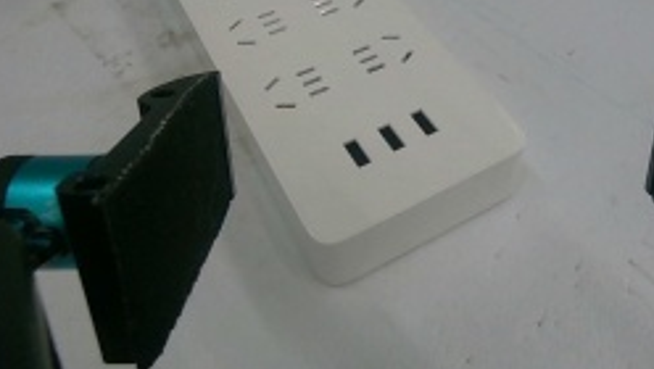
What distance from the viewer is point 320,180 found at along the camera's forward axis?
19.6cm

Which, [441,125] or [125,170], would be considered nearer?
[125,170]

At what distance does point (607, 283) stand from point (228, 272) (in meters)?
0.135

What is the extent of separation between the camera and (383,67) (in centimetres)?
22.4

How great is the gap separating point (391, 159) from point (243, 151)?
7.1 centimetres

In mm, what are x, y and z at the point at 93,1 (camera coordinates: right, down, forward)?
(-123, -98, 312)

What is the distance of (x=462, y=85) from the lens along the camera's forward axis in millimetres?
215

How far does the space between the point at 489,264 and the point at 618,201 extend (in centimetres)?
6.0

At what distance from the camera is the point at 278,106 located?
216mm

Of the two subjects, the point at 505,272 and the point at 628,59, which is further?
the point at 628,59

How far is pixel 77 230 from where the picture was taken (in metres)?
0.077

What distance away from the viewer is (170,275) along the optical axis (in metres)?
0.092

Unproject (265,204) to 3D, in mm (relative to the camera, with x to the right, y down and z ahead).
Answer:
(-23, 7, 226)

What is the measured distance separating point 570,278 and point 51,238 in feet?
0.564

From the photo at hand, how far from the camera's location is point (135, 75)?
0.275 m

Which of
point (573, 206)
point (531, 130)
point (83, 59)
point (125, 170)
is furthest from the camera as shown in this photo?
point (83, 59)

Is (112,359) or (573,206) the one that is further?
(573,206)

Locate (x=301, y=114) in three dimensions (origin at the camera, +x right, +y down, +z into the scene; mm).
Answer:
(-9, -26, 213)

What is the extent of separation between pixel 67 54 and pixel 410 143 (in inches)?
7.27

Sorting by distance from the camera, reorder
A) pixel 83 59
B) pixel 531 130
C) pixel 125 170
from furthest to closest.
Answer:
1. pixel 83 59
2. pixel 531 130
3. pixel 125 170

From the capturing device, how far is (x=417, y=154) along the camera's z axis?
0.652 ft

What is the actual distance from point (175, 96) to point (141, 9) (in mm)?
228

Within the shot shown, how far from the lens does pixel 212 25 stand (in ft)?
0.811
